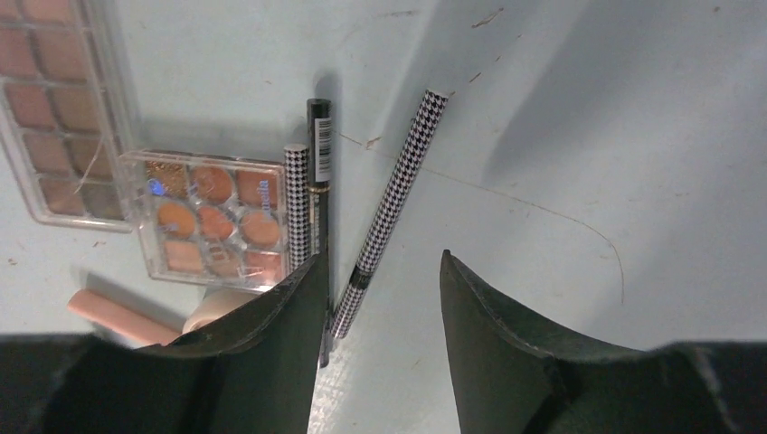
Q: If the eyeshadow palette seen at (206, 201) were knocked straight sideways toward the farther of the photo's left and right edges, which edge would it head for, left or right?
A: right
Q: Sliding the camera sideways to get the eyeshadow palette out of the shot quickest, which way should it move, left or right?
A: right
